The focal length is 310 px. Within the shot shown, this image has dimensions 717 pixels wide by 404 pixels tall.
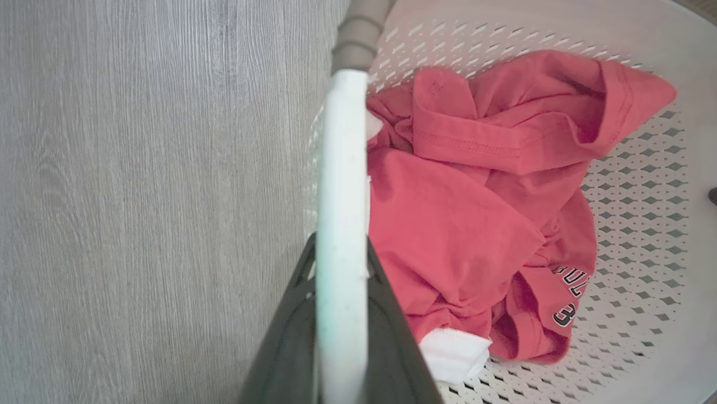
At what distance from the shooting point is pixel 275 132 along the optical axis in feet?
1.431

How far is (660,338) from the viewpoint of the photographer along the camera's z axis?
20.2 centimetres

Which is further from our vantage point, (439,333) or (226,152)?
(226,152)

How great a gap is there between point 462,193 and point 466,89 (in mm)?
60

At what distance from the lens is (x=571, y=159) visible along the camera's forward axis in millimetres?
187

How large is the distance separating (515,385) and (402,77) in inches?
7.88

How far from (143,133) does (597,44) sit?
455 millimetres

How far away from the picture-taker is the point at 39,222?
0.339m

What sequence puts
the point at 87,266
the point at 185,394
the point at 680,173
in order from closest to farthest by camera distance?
the point at 680,173
the point at 87,266
the point at 185,394

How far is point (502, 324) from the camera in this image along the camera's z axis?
213mm

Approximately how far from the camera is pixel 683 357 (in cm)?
18.7

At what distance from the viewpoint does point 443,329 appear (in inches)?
7.39

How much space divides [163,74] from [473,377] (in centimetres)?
46.4

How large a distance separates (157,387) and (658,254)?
22.10 inches

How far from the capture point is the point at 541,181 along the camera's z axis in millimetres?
202

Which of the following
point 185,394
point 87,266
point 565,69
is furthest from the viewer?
point 185,394

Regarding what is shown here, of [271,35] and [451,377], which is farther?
[271,35]

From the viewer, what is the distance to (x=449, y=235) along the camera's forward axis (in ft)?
0.578

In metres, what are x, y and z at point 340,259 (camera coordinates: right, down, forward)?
(-0.004, 0.013, 0.067)

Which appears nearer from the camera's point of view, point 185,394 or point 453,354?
point 453,354

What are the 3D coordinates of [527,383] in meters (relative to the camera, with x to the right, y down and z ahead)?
(0.106, 0.114, 0.194)

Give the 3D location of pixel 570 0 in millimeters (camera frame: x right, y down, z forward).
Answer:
(95, -90, 135)

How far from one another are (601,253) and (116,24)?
0.573 m
